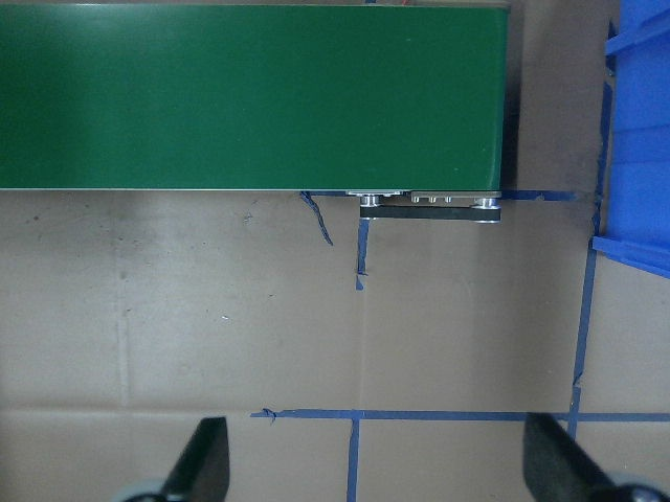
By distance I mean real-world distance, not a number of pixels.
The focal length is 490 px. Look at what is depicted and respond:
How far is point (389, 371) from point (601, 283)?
0.789 ft

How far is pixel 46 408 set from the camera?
51.9 centimetres

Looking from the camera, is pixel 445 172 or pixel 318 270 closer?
pixel 445 172

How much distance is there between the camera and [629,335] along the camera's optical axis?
519mm

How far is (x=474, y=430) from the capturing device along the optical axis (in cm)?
53.2

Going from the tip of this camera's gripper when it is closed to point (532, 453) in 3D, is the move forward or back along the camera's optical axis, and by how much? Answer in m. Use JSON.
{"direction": "back", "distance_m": 0.021}

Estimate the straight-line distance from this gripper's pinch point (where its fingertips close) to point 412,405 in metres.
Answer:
0.389

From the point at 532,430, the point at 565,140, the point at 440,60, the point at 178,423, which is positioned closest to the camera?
the point at 532,430

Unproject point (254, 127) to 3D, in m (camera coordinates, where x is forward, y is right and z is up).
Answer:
(0.412, -0.070, 0.105)

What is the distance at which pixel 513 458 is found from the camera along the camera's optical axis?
1.767 ft

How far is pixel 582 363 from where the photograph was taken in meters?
0.524

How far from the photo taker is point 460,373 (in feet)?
1.714

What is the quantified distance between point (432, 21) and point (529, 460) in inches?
14.27

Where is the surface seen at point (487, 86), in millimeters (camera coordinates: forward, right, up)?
(411, 127, 139)

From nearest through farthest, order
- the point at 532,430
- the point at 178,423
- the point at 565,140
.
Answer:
the point at 532,430, the point at 565,140, the point at 178,423

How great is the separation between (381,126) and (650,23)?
243 millimetres

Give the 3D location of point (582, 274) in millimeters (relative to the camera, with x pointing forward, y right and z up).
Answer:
(509, 256, -25)

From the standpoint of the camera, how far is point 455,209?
1.403 feet

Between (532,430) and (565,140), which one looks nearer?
(532,430)

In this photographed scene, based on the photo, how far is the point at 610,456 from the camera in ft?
1.774

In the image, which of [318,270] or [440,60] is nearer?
[440,60]

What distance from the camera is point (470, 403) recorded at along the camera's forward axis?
528 mm

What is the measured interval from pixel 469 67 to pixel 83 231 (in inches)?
15.75

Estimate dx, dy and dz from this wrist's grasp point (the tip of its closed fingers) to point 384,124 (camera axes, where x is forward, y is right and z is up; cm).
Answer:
(25.4, 2.9, 16.5)

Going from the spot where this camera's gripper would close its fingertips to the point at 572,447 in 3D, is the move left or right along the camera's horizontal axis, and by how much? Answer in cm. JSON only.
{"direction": "right", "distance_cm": 4.7}

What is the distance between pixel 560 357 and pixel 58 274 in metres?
0.533

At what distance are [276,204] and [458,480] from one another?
0.364 meters
